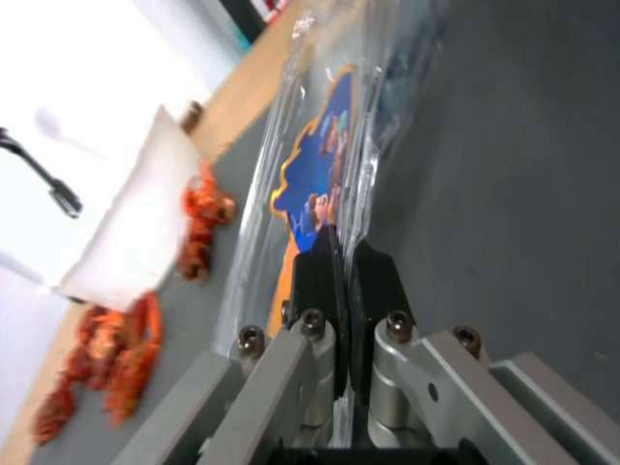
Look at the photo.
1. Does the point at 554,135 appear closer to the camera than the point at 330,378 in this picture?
No
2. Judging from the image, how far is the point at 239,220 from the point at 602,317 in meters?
0.261m
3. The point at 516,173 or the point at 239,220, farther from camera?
The point at 239,220
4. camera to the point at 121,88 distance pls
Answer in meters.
0.616m
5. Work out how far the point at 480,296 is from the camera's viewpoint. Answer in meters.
0.124m
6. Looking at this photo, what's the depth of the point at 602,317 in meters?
0.097m
